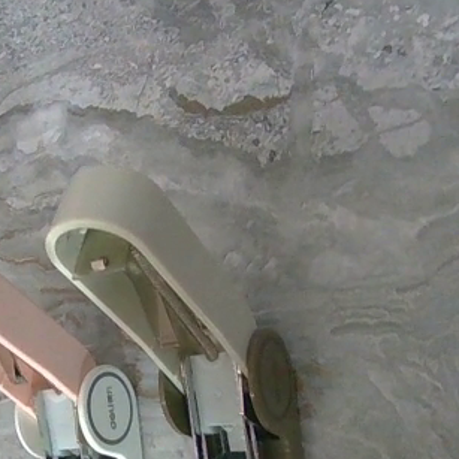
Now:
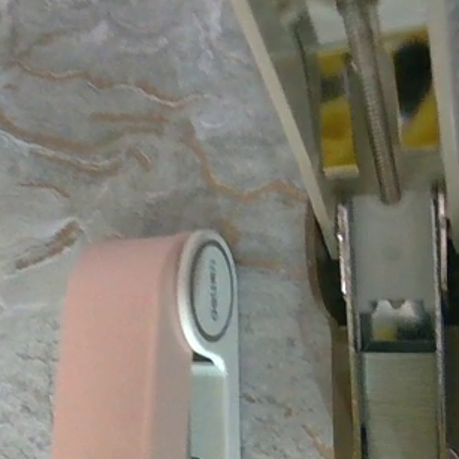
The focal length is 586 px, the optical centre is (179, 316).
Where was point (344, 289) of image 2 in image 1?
[191, 418]
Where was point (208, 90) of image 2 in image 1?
hidden
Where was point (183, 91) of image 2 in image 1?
hidden
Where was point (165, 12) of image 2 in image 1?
hidden
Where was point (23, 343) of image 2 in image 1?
out of view
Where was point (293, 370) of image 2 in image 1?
out of view
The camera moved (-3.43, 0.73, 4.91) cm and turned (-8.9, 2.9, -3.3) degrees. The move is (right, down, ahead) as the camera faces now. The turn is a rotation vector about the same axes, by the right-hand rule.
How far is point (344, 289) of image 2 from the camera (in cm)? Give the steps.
In image 1: (191, 418)
Lens distortion: small
Without the rotation = (191, 418) rotated by (8.9, -2.9, 3.3) degrees = (158, 326)
Shift in x = 158 - 344 = -186 px
Pixels from centre = 158 - 179 = -21 px
Depth = (focal length · move right - pixels from centre · move ahead) / shift = (586 · (-3.43) - (-21) · 4.91) / (-186) = (-2009.98 - (-103.11)) / (-186) = -1906.87 / (-186) = 10.3 cm
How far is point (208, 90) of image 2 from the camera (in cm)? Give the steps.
In image 1: hidden, so can't triangulate
Depth ≈ 13.3 cm
